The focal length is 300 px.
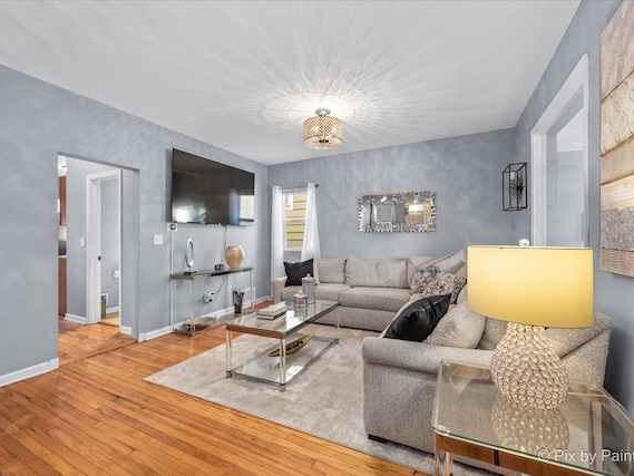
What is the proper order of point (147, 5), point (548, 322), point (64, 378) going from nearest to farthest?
1. point (548, 322)
2. point (147, 5)
3. point (64, 378)

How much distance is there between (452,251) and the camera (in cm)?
434

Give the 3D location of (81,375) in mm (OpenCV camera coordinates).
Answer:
(-2018, 1175, 2567)

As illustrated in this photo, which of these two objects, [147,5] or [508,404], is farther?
[147,5]

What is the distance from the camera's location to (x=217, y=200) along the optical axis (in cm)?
443

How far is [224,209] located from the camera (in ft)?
15.0

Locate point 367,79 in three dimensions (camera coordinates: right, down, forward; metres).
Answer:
(0.43, -1.37, 2.64)

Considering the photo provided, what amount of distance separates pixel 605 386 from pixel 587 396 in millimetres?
402

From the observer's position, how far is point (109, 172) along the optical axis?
3.88 meters

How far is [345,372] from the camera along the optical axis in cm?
259

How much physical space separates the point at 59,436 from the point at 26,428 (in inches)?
10.9

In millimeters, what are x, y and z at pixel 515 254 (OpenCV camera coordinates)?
(686, 58, 1069)

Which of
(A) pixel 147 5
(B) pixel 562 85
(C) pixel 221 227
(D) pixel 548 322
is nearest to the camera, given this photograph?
(D) pixel 548 322

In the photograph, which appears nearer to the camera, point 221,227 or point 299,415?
point 299,415

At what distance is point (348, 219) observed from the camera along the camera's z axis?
5.03 m

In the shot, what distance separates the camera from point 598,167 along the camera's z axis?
1518 mm

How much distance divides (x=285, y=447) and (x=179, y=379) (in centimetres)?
124

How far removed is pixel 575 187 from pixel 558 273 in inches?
102

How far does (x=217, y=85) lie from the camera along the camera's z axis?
2708mm

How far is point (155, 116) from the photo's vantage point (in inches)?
134

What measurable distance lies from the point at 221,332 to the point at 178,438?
80.1 inches

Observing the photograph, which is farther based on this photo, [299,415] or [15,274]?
[15,274]

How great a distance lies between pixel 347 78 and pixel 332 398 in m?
2.56
